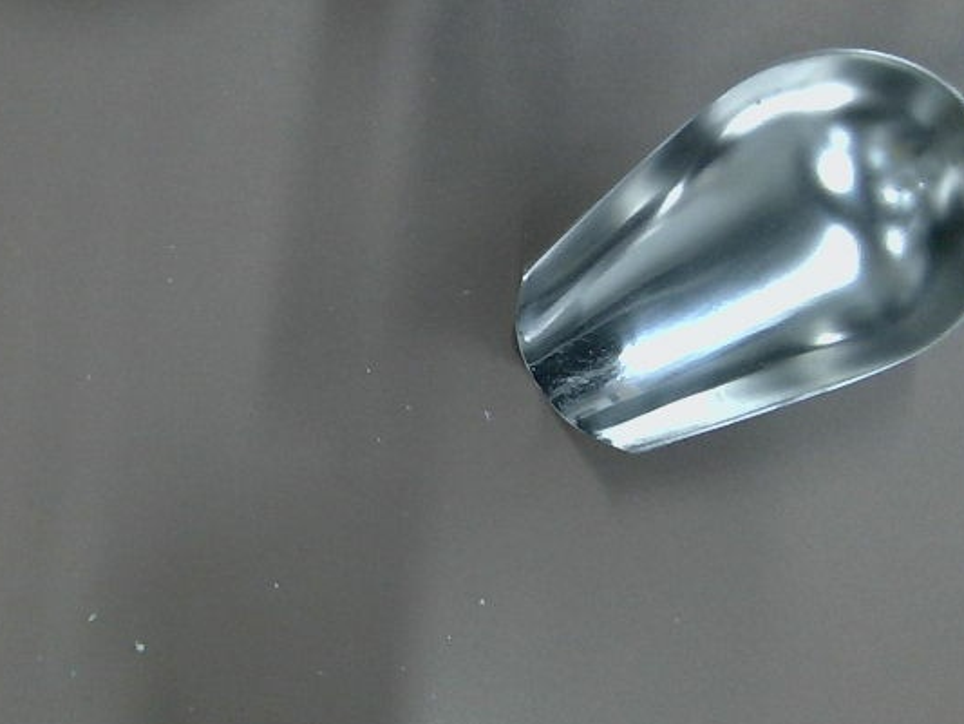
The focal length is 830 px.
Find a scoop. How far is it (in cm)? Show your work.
Position in the image: (753, 245)
Endpoints: (714, 102), (812, 397)
Size in the image = sqrt((812 - 714)**2 + (397 - 102)**2) = 311 px
Real size ~ 10.2 cm
Depth = focal length * real size / size in the image = 830 * 10.2 / 311 = 27.2 cm
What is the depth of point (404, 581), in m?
0.287
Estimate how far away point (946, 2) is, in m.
0.297
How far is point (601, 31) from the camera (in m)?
0.300
